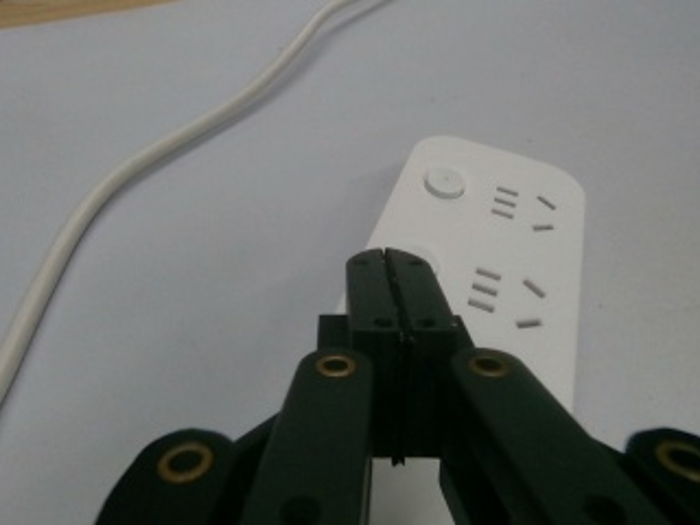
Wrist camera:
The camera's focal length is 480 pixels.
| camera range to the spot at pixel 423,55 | 30 centimetres |
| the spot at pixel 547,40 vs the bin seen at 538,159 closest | Not found |
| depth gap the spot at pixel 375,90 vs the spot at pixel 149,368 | 12 centimetres |
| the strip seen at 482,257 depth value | 15 centimetres |
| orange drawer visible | N |
